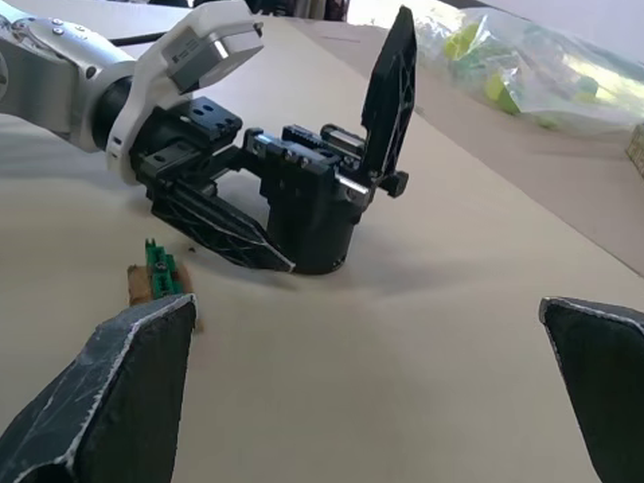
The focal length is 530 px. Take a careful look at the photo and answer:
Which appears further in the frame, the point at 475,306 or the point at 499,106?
the point at 499,106

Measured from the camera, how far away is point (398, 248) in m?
0.30

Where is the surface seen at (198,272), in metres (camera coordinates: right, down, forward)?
(-0.060, 0.015, 0.260)

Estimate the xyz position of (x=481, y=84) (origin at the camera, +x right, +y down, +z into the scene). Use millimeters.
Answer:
(175, -171, 571)

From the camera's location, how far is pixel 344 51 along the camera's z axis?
2.208 feet

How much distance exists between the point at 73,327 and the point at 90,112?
0.400 ft

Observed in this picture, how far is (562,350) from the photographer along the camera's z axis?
3.73 inches

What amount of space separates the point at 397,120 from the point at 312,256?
0.261 ft

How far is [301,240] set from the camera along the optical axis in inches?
10.55

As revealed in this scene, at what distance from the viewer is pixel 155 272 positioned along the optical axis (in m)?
0.25

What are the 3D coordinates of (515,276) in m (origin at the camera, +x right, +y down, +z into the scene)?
(0.111, 0.020, 0.299)

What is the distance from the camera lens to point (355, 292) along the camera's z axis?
0.26m

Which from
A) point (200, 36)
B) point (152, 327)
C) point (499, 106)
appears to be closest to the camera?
point (152, 327)

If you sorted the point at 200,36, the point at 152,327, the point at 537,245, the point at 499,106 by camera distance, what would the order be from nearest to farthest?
the point at 152,327 → the point at 200,36 → the point at 537,245 → the point at 499,106

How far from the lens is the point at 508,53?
62.0cm

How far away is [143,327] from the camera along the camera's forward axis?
7.9 centimetres

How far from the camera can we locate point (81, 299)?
23.6 cm

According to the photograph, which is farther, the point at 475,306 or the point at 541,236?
the point at 541,236

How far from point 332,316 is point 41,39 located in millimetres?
206

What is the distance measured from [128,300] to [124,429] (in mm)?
183

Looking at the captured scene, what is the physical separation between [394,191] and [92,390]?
0.23 m

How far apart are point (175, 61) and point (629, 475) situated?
24.6 centimetres

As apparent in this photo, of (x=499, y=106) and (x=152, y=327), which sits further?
(x=499, y=106)
